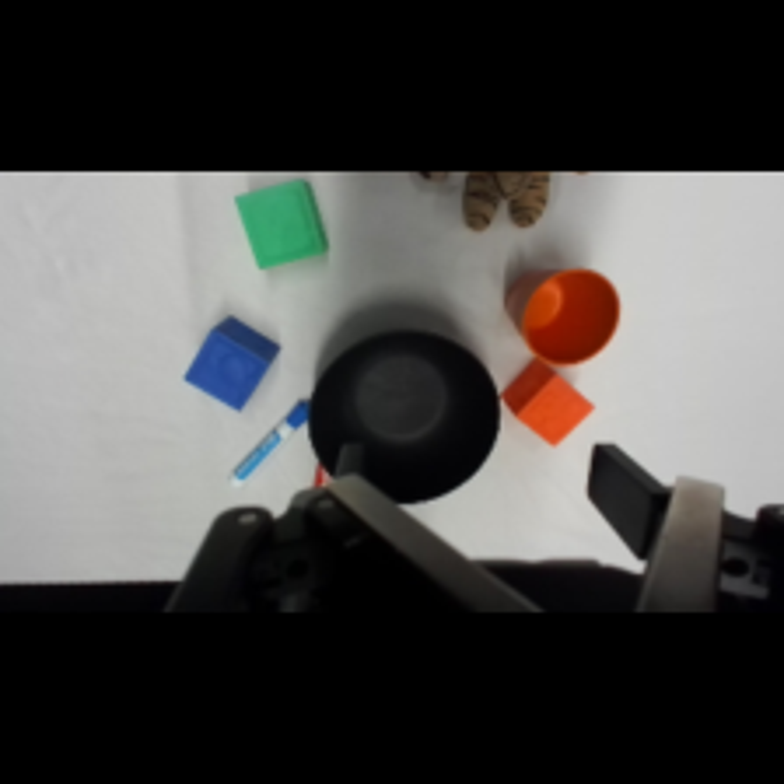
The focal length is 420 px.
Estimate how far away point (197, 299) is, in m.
0.40
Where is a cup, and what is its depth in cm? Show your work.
Location: (568, 313)
Endpoints: (570, 271), (570, 362)
Apparent span = 362 − 271 = 91 px
Real span ≈ 8.2 cm
Depth = focal length × real span / apparent span = 420 × 8.2 / 91 = 37.8 cm
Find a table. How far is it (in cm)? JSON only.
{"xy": [106, 351], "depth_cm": 40.9}
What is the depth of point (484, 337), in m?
0.42
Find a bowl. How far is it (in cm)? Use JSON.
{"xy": [407, 418], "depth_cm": 44.5}
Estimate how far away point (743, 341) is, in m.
0.44
